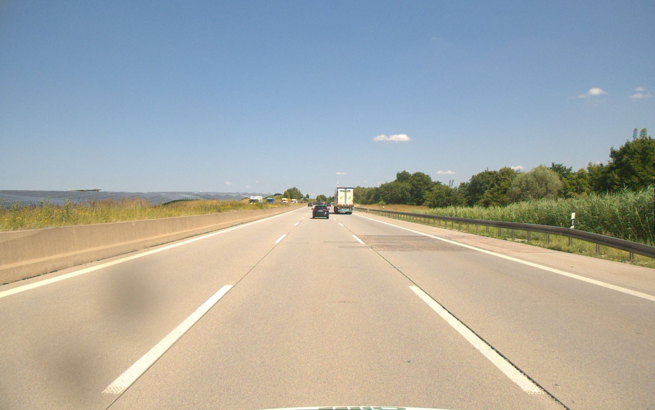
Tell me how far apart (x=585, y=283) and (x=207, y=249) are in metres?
11.8

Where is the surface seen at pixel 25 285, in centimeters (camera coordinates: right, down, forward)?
(-566, 147, 1013)

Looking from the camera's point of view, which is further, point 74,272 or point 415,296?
point 74,272

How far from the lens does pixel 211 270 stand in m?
12.8

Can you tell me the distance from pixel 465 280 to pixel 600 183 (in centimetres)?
5640

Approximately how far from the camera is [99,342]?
6.01 meters

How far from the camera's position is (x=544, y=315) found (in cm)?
780

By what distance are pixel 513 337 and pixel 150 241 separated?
15411 millimetres

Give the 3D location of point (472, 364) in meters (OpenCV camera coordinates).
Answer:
(1.38, 1.53, 5.45)

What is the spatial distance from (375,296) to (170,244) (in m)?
13.3

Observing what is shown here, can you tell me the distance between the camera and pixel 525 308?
27.4 feet

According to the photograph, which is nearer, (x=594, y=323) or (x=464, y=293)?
(x=594, y=323)

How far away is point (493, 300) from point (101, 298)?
248 inches

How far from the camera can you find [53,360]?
5322mm

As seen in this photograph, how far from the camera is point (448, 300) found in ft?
29.2

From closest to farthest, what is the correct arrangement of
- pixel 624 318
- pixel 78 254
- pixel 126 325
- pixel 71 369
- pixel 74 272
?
1. pixel 71 369
2. pixel 126 325
3. pixel 624 318
4. pixel 74 272
5. pixel 78 254

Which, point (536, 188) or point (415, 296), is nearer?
point (415, 296)

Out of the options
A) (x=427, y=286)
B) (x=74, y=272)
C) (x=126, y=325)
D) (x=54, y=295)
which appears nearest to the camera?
(x=126, y=325)

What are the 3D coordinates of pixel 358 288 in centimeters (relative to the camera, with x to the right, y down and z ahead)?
(47, 153, 1026)

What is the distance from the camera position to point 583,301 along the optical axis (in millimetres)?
9042

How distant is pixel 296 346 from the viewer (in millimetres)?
5925

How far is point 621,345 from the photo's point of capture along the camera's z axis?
6.10 meters

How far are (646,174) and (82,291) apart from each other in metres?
56.5
